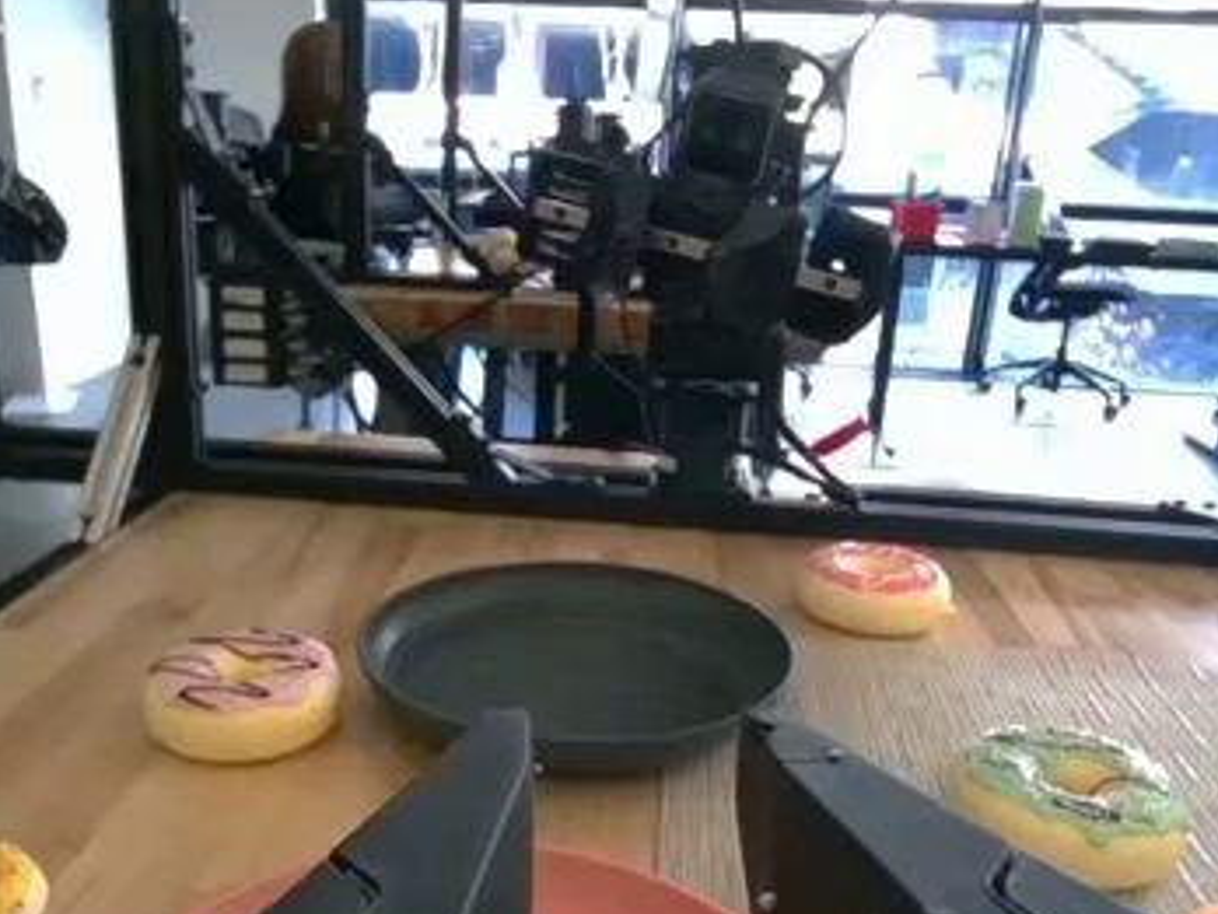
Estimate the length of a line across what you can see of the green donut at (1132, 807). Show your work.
Real size ≈ 7.2 cm
Opposite edges: (991, 732), (1177, 829)
Apparent size = √((1177 - 991)² + (829 - 732)²) = 210 px
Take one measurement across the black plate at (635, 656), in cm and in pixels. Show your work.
Real size ≈ 18.8 cm
Opposite edges: (365, 668), (789, 668)
Apparent size = 789 - 365 = 424 px
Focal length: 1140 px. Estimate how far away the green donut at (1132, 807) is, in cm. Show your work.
Depth = focal length × real size / apparent size = 1140 × 7.2 / 210 = 39.1 cm
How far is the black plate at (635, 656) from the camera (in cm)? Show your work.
Depth = focal length × real size / apparent size = 1140 × 18.8 / 424 = 50.5 cm
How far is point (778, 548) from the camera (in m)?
0.73
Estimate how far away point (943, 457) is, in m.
4.01
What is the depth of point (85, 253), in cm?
322.0
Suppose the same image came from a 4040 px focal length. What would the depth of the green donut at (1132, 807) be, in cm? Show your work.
Depth = focal length × real size / apparent size = 4040 × 7.2 / 210 = 138.5 cm
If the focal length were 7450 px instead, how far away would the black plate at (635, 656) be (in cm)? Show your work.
Depth = focal length × real size / apparent size = 7450 × 18.8 / 424 = 330.3 cm
